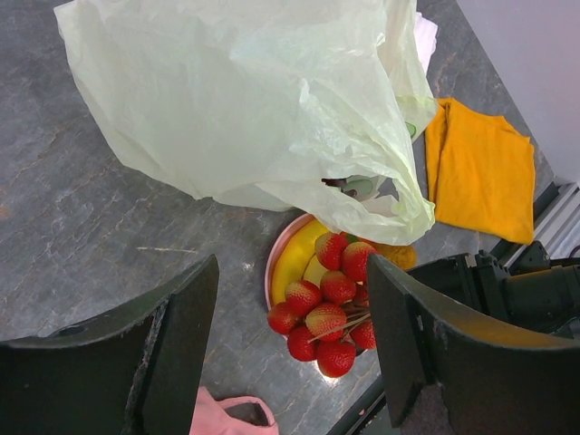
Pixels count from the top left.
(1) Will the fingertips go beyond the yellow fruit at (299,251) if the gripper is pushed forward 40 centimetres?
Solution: yes
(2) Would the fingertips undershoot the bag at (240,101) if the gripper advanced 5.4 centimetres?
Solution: yes
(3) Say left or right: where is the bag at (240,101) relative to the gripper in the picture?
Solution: left
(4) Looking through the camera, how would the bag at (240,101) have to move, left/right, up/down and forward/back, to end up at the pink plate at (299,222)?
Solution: right 4.2 centimetres, down 8.2 centimetres and forward 23.1 centimetres
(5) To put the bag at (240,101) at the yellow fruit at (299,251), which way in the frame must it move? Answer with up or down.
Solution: down
